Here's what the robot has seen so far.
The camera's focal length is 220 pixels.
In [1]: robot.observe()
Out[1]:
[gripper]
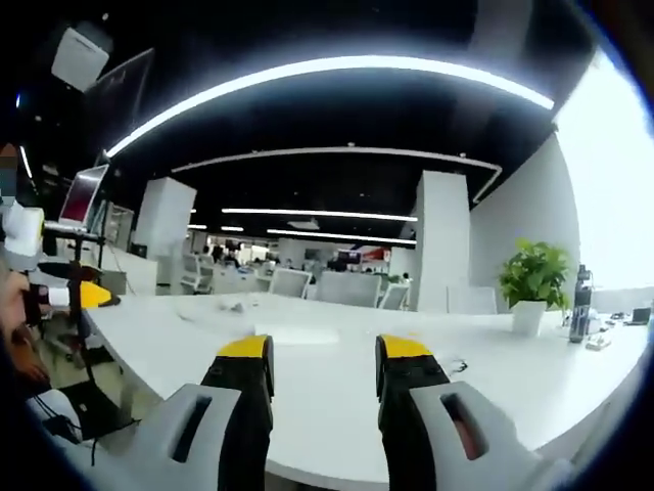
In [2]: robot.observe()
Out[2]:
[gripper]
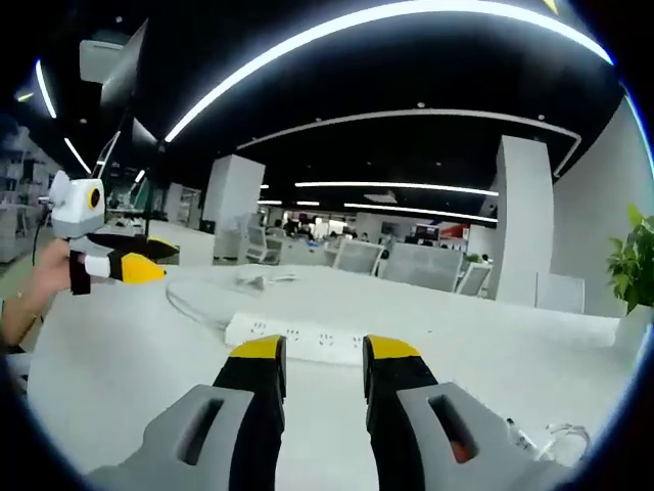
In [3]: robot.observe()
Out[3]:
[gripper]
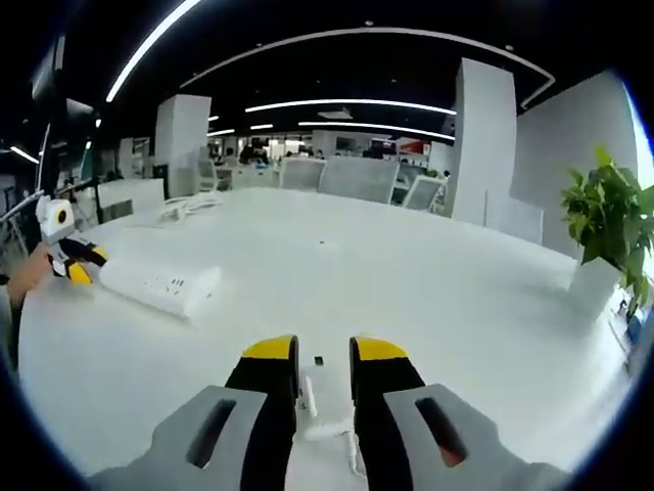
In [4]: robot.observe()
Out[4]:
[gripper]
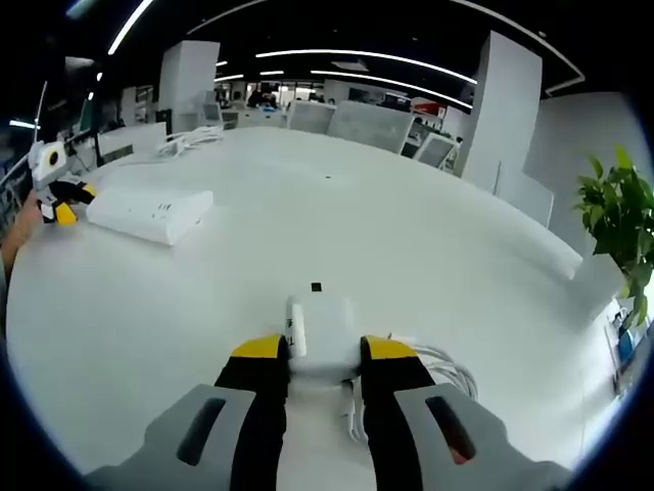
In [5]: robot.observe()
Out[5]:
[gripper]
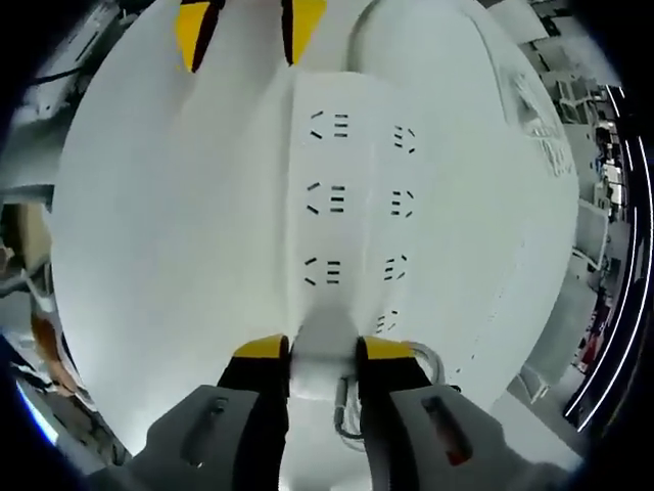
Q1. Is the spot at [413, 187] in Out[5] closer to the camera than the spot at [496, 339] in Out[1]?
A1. yes

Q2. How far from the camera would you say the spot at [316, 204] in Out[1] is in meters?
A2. 4.8 m

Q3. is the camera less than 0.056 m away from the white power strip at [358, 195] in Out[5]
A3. no

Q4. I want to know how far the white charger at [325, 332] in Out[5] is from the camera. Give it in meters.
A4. 0.1 m

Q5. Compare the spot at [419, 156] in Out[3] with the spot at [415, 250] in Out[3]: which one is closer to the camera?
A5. the spot at [415, 250] in Out[3]

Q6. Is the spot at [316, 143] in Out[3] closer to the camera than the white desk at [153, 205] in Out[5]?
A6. no

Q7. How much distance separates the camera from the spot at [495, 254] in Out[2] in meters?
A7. 2.1 m

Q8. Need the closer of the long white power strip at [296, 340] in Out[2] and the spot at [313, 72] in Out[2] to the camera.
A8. the long white power strip at [296, 340] in Out[2]

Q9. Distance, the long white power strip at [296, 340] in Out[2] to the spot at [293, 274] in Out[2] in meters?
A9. 0.4 m

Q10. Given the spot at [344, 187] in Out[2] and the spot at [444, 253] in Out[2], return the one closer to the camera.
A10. the spot at [444, 253] in Out[2]

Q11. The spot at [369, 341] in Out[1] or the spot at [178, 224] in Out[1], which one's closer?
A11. the spot at [369, 341] in Out[1]

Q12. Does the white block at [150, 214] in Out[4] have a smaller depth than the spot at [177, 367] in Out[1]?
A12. yes

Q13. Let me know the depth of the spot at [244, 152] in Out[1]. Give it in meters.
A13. 3.3 m

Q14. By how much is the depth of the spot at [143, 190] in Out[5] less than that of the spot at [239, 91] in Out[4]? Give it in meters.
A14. 3.6 m

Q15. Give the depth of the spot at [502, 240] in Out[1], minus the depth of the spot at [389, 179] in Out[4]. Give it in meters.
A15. 1.8 m

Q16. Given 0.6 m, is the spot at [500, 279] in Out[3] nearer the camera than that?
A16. yes

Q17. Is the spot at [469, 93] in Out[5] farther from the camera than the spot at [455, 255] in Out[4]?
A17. no

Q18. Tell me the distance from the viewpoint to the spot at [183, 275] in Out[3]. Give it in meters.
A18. 0.2 m

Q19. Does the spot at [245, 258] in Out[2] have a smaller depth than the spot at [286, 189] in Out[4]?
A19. no

